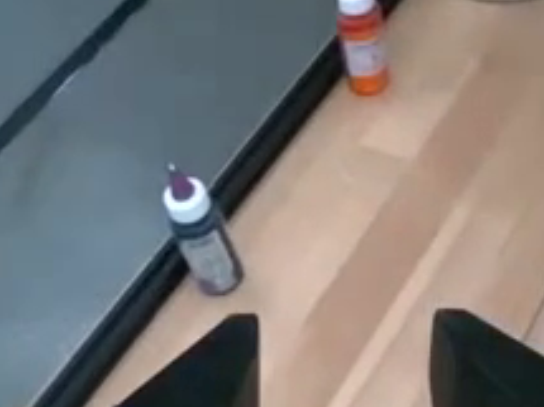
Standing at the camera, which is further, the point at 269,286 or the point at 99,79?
the point at 99,79

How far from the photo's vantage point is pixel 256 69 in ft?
7.050

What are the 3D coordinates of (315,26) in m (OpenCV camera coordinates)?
(0.115, -0.476, 2.217)

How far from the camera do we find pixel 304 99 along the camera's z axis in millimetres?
673

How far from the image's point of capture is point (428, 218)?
590 mm

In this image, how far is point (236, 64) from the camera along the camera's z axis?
7.154 ft

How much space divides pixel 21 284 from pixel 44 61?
795 mm

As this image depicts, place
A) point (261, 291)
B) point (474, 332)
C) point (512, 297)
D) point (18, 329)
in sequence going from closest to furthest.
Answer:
point (474, 332), point (512, 297), point (261, 291), point (18, 329)

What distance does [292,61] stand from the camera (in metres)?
2.138

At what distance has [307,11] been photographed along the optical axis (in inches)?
89.23

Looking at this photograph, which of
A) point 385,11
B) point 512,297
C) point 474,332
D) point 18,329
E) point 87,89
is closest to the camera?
point 474,332

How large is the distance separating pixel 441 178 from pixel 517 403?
54.3cm

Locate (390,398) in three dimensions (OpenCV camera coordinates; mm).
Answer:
(74, 121, 508)

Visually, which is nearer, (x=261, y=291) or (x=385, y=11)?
(x=261, y=291)

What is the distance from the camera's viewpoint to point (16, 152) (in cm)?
211.4

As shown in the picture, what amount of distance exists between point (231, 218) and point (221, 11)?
1.809 metres

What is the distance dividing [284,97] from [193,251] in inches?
7.11

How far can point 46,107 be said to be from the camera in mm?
2209

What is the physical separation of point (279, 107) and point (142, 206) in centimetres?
128.3

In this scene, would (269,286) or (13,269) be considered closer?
(269,286)

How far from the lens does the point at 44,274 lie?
1819mm

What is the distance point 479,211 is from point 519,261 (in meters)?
0.051

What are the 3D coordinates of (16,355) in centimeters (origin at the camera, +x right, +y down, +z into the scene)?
(-53.2, 31.6, 169.0)
